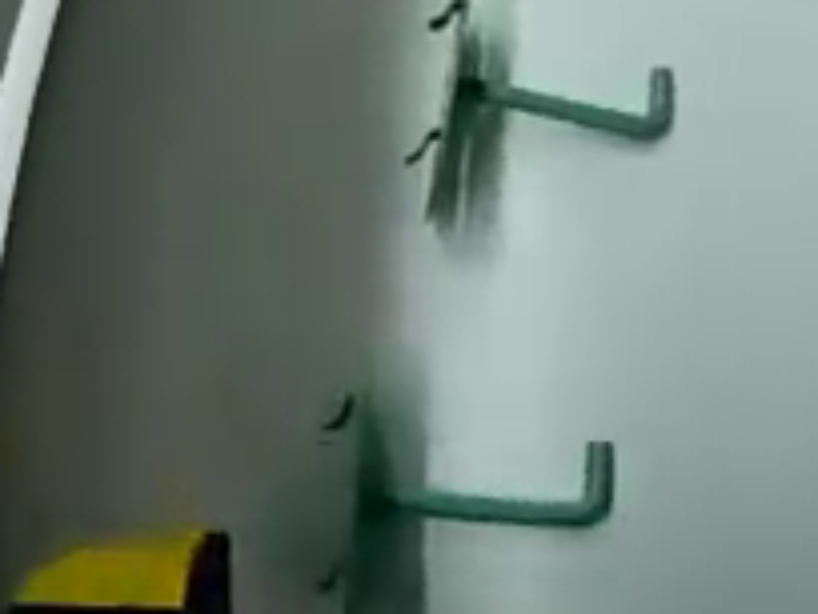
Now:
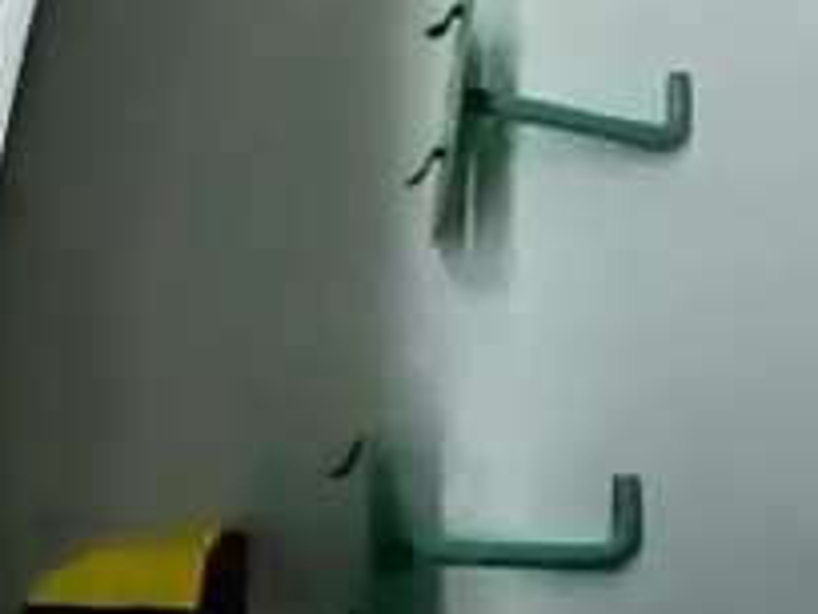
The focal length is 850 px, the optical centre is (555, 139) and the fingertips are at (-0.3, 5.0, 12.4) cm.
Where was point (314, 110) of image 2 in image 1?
[321, 95]
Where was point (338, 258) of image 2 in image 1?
[339, 231]
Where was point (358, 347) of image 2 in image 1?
[353, 313]
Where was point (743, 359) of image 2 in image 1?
[719, 338]
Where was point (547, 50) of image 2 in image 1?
[540, 44]
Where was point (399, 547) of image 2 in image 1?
[384, 501]
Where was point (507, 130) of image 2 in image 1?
[501, 116]
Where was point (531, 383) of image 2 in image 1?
[517, 353]
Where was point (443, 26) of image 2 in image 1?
[443, 19]
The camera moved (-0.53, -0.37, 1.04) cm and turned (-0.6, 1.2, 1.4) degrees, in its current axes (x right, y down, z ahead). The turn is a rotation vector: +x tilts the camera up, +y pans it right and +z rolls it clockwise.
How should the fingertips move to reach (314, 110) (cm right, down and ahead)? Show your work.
In image 1: (321, 95)
Lens distortion: small
Without the rotation = (321, 95) rotated by (0.6, -1.2, -1.4) degrees = (300, 92)
Parallax in y = 92 - 110 = -18 px
Pixels from centre = 92 - 139 = -47 px
Depth = (focal length × move down - pixels from centre × move ahead) / parallax = (850 × (-0.37) - (-47) × 1.04) / (-18) = (-314.5 - (-48.88)) / (-18) = -265.62 / (-18) = 14.8 cm
Right of the camera = (x - centre x) × depth / focal length = (314 - 555) × 14.8 / 850 = -4.2 cm
Down from the camera = (y - centre y) × depth / focal length = (110 - 139) × 14.8 / 850 = -0.5 cm
Offset = (right, down, depth) - fingertips = (-4.2, -0.5, 14.8) - (-0.3, 5.0, 12.4) = (-3.9, -5.5, 2.4) cm
Between the fingers? no
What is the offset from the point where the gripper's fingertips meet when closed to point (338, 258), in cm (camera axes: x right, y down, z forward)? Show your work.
In image 1: (339, 231)
Lens distortion: small
Without the rotation = (339, 231) rotated by (0.6, -1.2, -1.4) degrees = (322, 228)
Parallax in y = 228 - 258 = -30 px
Pixels from centre = 228 - 139 = 89 px
Depth = (focal length × move down - pixels from centre × move ahead) / parallax = (850 × (-0.37) - 89 × 1.04) / (-30) = (-314.5 - 92.56) / (-30) = -407.06 / (-30) = 13.6 cm
Right of the camera ≈ -3.6 cm
Down from the camera ≈ 2.0 cm
Offset = (right, down, depth) - fingertips = (-3.6, 2.0, 13.6) - (-0.3, 5.0, 12.4) = (-3.3, -3.0, 1.2) cm
Between the fingers? no
